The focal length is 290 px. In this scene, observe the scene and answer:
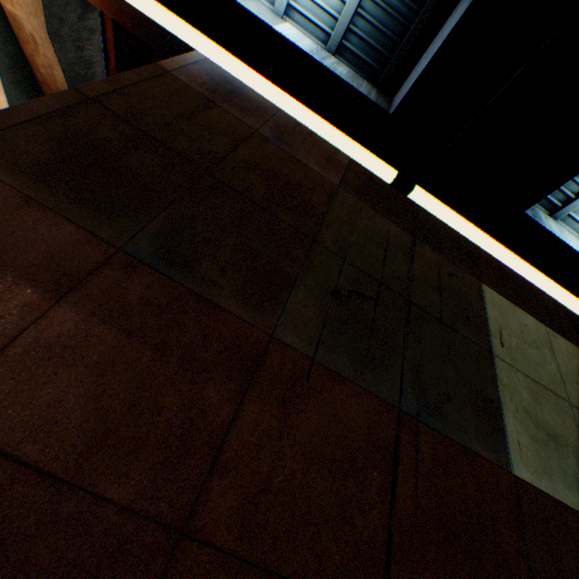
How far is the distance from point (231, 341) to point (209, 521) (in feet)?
3.99

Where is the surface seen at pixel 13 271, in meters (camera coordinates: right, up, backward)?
(-1.97, 0.13, -2.06)

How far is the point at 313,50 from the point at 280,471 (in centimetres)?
972

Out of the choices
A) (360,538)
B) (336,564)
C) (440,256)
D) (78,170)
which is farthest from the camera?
(440,256)

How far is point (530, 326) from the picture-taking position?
499 centimetres

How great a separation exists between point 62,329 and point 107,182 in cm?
155

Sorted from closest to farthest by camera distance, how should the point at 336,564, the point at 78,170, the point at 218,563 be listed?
the point at 218,563 → the point at 336,564 → the point at 78,170

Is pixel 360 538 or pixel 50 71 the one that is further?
pixel 50 71

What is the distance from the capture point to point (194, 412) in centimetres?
210

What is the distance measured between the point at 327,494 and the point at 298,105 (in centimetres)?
267

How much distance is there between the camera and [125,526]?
1647 millimetres

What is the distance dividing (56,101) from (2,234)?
183 centimetres

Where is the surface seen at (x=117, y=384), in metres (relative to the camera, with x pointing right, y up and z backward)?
(-1.18, -0.65, -1.98)

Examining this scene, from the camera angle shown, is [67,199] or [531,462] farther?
[531,462]

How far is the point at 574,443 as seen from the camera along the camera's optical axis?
12.5 feet

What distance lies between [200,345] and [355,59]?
32.5 feet

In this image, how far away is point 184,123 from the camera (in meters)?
3.78

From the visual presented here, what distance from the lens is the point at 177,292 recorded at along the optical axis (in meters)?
2.52

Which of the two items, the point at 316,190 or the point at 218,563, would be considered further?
the point at 316,190

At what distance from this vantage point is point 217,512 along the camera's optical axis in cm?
186

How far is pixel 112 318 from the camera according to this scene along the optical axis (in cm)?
219

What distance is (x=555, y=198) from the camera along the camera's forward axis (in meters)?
9.38

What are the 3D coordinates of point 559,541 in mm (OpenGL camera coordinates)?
(2700, -2519, -2895)
